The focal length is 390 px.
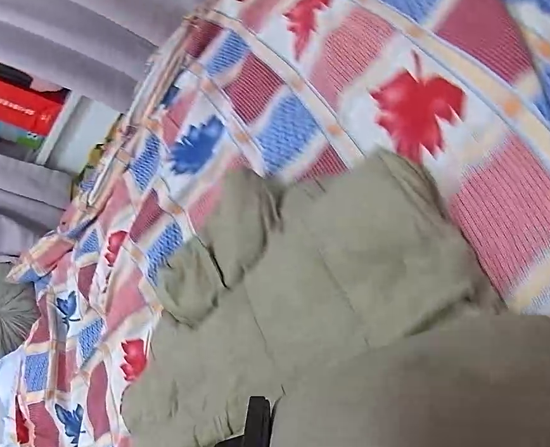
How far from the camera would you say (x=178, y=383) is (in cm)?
46.5

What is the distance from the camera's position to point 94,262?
83.1 cm

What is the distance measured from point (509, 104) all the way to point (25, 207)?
1364 millimetres

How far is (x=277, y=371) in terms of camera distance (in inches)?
13.70

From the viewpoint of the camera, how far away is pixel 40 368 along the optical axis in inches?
31.17

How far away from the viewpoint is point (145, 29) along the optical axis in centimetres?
87.5

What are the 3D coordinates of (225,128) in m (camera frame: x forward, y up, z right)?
(0.646, 0.164, -0.083)

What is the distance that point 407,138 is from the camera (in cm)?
37.5

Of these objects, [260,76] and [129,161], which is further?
[129,161]

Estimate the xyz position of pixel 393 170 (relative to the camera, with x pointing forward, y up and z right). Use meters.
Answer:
(0.334, 0.050, 0.104)

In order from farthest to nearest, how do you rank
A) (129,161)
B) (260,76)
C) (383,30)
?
(129,161), (260,76), (383,30)

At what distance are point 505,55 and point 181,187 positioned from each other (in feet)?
1.707

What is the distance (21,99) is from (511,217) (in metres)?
1.400

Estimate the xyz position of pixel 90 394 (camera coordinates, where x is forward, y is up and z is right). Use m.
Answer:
(0.687, -0.338, -0.391)

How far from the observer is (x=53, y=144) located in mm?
1182

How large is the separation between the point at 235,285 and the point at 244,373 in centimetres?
11.6

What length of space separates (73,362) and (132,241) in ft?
1.183

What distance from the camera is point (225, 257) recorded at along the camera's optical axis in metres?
0.464

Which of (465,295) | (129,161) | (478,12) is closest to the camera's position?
(465,295)

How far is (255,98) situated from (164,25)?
0.494m

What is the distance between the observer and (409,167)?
0.331 meters

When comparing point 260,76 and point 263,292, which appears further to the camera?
point 260,76

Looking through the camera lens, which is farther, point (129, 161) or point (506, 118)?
point (129, 161)
